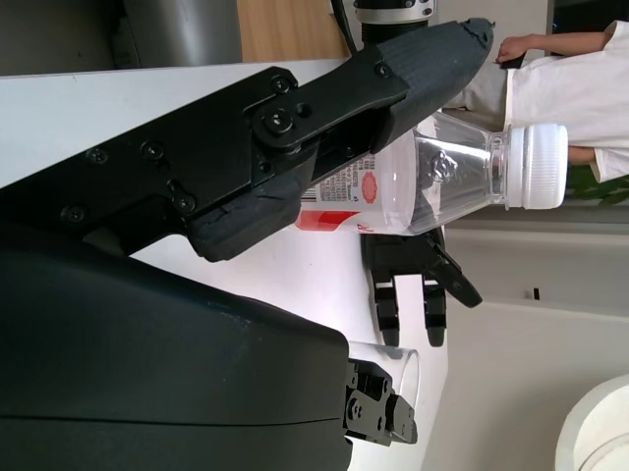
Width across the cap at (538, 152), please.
From the image, the width of the cap at (538, 152) is estimated at 1.9 cm.

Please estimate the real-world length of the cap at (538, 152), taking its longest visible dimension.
Taking its longest dimension, the cap at (538, 152) measures about 3.0 cm.

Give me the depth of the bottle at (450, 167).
The bottle at (450, 167) appears at a camera distance of 14.2 cm.

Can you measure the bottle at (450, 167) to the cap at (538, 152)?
A straight line from the bottle at (450, 167) to the cap at (538, 152) would be 2.9 cm long.

